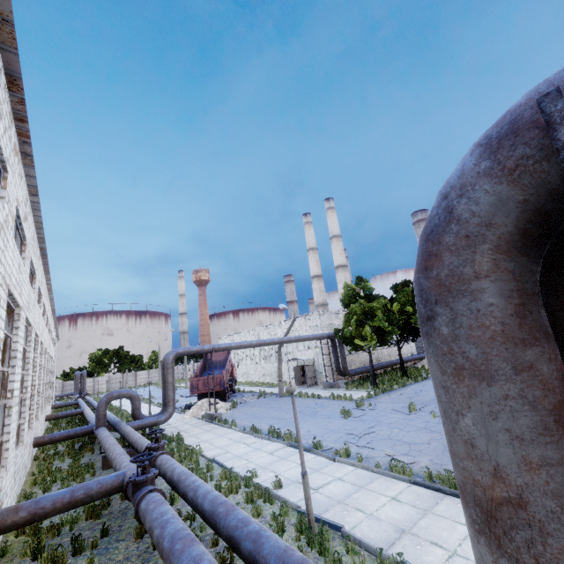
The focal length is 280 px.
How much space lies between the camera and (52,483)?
12242mm

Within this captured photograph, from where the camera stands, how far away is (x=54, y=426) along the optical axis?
25.7 meters

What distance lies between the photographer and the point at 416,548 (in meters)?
5.83

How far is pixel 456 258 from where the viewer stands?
1400mm

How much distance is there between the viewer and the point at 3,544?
26.4 feet

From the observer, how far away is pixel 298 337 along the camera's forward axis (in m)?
25.9

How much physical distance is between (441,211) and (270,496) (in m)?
9.52

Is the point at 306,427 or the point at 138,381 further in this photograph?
the point at 138,381

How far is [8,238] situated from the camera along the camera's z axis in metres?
7.41

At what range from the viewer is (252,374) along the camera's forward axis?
4169cm

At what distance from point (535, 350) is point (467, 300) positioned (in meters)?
0.33

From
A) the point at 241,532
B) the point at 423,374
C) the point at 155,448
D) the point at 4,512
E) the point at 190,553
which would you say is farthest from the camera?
the point at 423,374

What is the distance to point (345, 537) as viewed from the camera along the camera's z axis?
5.96 metres

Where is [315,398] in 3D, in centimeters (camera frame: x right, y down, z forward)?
(284, 979, 2364)

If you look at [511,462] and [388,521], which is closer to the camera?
[511,462]

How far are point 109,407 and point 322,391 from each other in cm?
2689

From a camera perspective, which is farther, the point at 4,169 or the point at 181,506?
the point at 181,506

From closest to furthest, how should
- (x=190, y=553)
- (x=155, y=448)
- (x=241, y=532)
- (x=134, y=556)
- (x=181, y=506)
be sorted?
(x=190, y=553)
(x=241, y=532)
(x=134, y=556)
(x=181, y=506)
(x=155, y=448)

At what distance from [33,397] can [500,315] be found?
21974 millimetres

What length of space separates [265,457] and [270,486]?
2653mm

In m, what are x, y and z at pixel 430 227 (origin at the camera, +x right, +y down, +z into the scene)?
(0.81, -0.30, 1.55)

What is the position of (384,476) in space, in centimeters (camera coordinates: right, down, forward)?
(328, 621, 902)

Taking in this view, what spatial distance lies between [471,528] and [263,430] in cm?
1659
